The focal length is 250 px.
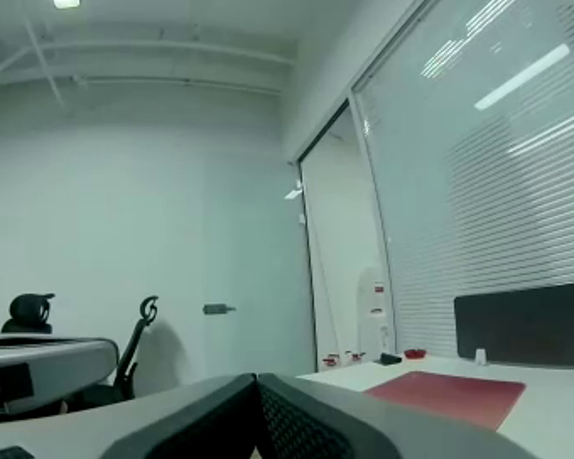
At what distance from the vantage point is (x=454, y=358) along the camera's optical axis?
86.7 cm

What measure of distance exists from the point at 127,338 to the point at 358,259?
2241 millimetres

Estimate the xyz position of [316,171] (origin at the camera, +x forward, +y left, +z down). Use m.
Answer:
(2.539, -0.296, -0.581)

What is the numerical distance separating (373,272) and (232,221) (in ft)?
4.885

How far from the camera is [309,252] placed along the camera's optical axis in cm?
227.5

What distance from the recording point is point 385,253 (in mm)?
1333

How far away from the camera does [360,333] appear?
241.2 cm

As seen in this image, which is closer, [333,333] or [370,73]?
[370,73]

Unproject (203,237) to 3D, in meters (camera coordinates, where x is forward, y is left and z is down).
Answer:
(2.013, 0.679, 0.058)

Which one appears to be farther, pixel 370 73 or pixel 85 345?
pixel 370 73

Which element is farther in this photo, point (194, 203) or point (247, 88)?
point (247, 88)

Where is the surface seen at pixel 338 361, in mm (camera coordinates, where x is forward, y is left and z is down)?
(2169, -489, 1209)

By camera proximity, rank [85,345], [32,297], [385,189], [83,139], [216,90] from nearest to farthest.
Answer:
[85,345] → [32,297] → [385,189] → [83,139] → [216,90]

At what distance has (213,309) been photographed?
1.865 m

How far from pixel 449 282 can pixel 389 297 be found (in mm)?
365

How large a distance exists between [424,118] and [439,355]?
1.078 meters

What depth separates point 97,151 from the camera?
1990 millimetres

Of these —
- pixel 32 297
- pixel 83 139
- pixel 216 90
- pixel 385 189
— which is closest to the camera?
pixel 32 297

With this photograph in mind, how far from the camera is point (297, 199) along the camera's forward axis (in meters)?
2.398

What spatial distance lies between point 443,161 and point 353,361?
1.947 meters

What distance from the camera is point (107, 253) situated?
180.7 cm

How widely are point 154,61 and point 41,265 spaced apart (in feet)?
7.373

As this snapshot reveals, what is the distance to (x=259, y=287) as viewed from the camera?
2030mm
